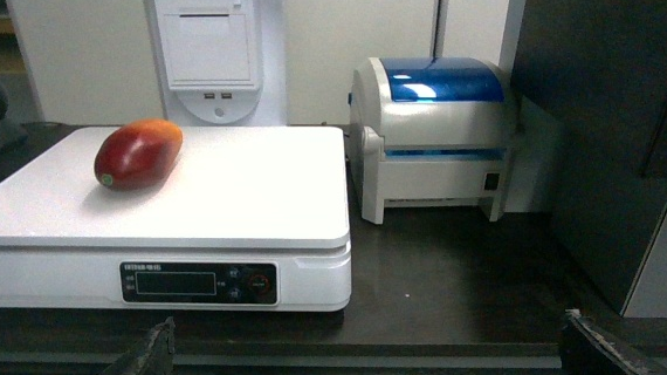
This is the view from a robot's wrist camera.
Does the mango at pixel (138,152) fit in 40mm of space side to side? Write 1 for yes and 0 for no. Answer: 0
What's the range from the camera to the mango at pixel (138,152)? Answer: About 42.3cm.
